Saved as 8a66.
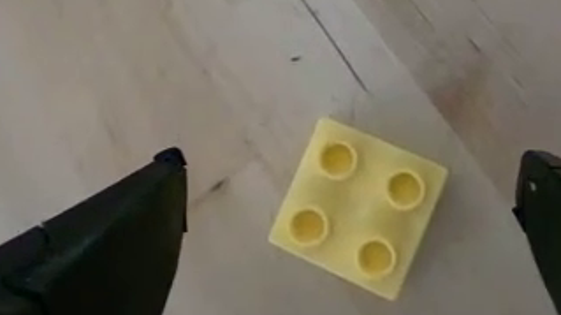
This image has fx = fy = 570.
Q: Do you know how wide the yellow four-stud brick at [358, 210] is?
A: My estimate is 3.3 cm.
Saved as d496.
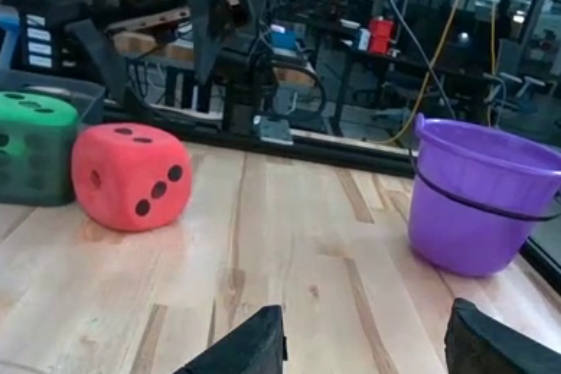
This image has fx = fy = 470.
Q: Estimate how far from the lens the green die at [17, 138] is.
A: About 40.4 cm from the camera.
